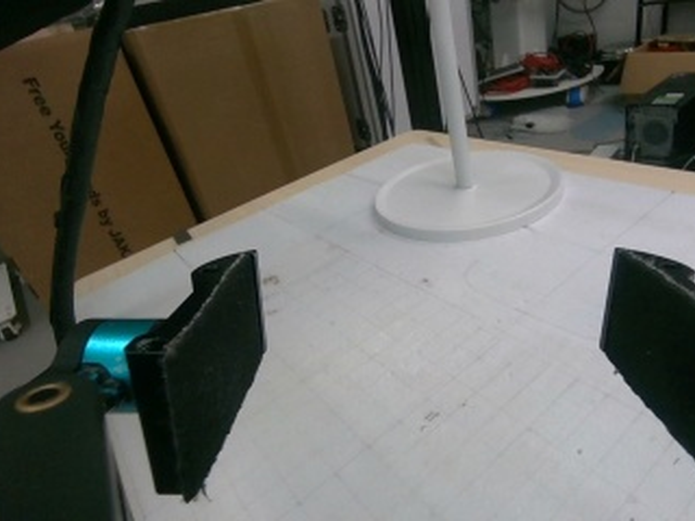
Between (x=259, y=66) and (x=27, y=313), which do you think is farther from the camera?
(x=27, y=313)

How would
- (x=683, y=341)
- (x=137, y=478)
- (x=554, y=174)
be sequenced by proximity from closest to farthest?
(x=683, y=341), (x=137, y=478), (x=554, y=174)

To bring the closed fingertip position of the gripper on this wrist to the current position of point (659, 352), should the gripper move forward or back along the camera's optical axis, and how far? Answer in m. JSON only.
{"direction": "back", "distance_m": 0.032}

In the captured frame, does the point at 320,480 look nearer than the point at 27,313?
Yes

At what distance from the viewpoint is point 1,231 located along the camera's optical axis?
1.488m

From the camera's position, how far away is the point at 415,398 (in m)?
0.299

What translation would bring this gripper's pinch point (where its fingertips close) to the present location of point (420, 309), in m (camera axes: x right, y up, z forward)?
(0.041, -0.033, 0.264)

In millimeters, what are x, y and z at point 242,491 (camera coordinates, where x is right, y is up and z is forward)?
(-59, -132, 273)

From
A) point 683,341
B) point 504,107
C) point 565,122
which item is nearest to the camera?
point 683,341

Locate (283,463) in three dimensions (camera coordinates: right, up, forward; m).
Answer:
(-0.037, -0.120, 0.283)

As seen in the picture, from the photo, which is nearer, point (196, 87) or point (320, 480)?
point (320, 480)

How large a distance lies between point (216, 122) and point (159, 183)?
0.309 m

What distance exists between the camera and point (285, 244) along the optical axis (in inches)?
21.01

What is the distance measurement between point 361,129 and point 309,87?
45.6 cm

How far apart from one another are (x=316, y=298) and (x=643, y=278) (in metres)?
0.352

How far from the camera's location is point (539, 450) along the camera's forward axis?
24.5cm

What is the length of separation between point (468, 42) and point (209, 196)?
1561 mm

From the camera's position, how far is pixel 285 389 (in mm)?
336

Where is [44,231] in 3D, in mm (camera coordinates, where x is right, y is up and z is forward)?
(-951, 93, 1559)

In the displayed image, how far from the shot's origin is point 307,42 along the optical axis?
1.972 m

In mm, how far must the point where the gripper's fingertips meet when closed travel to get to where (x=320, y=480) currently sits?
196

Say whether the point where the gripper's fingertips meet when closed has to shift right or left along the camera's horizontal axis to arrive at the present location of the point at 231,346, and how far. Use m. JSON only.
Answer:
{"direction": "left", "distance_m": 0.038}

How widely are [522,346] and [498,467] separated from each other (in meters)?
0.094

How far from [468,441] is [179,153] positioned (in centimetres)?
175.1

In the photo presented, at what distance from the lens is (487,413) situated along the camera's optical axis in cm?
27.4

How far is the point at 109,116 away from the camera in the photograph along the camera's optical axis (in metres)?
1.654

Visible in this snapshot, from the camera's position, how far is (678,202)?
41.2 cm
